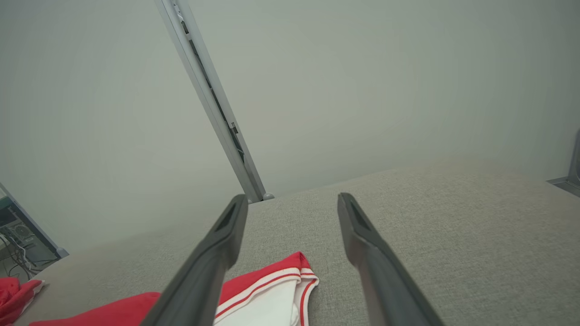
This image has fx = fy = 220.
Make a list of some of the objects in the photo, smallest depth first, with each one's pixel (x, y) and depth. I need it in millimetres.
1. red and white garment: [277, 294], 213 mm
2. red cloth: [231, 288], 246 mm

